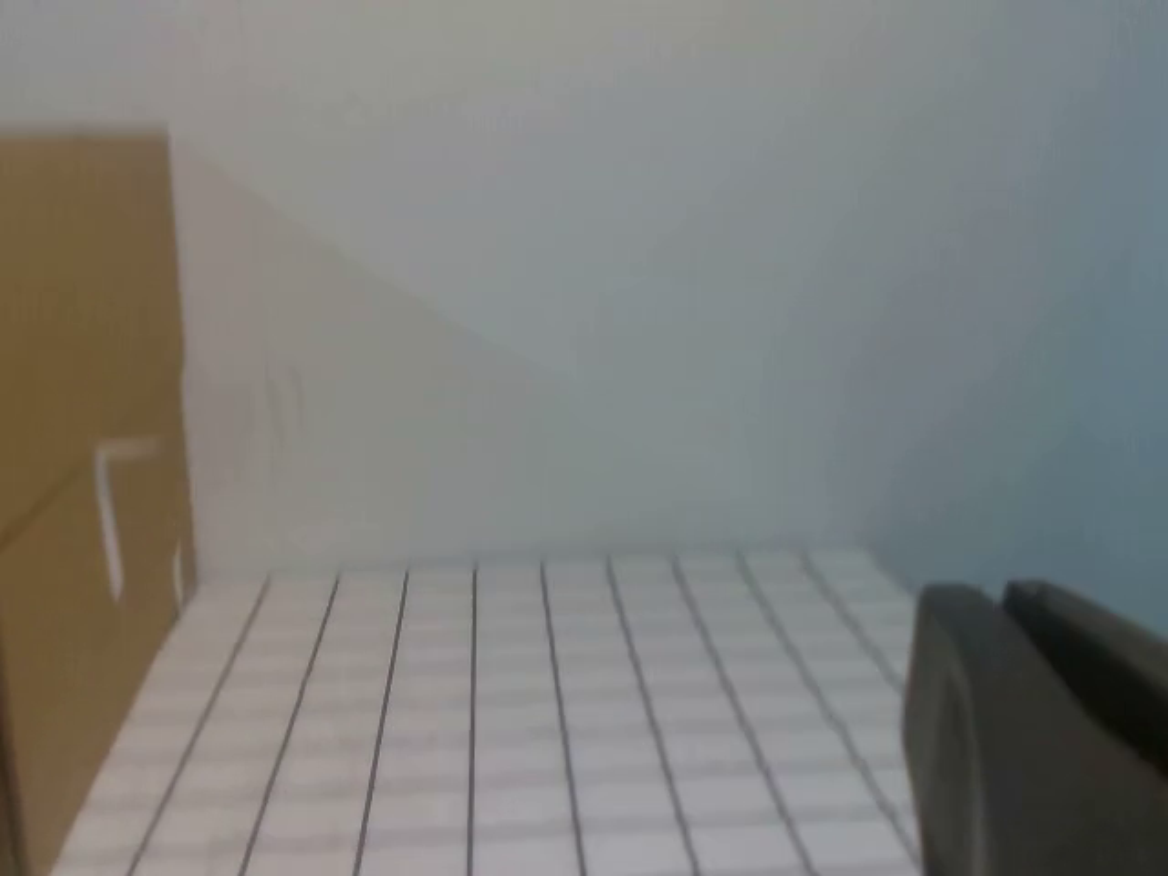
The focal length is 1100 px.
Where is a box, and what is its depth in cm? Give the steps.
Pixel: (79, 453)
Endpoints: (98, 135), (98, 772)
Size in pixels = 772 - 135 = 637 px
True size ≈ 32.6 cm
Depth = focal length * true size / size in pixels = 1100 * 32.6 / 637 = 56.3 cm
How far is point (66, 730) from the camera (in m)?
0.516
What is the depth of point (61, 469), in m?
0.515
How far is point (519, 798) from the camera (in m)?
0.512
